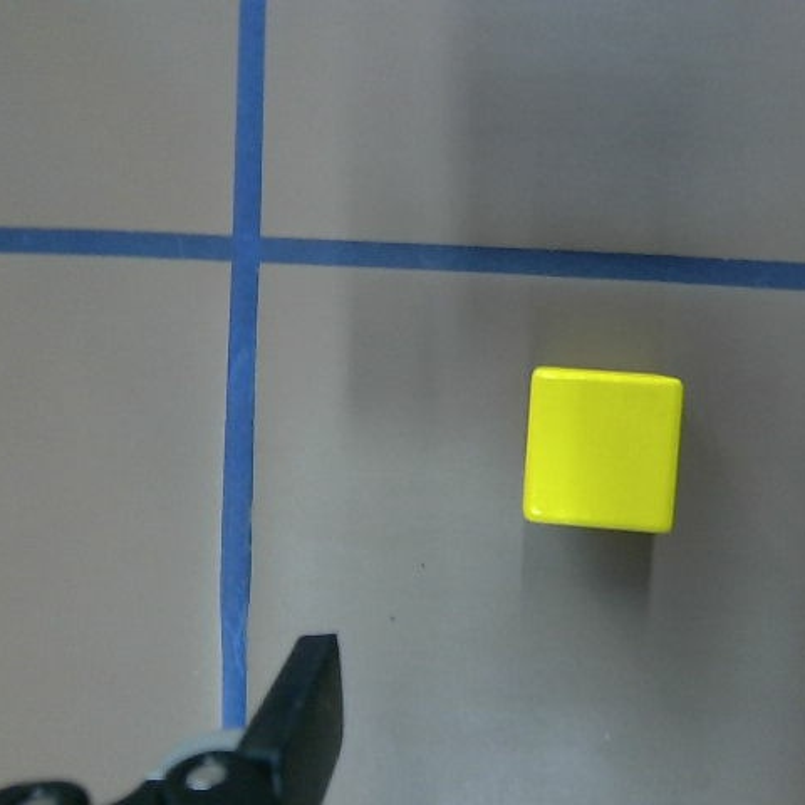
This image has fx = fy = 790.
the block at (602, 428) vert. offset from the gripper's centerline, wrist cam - up: 1 centimeter
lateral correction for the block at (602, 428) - right
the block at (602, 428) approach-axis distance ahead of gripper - 10 centimeters
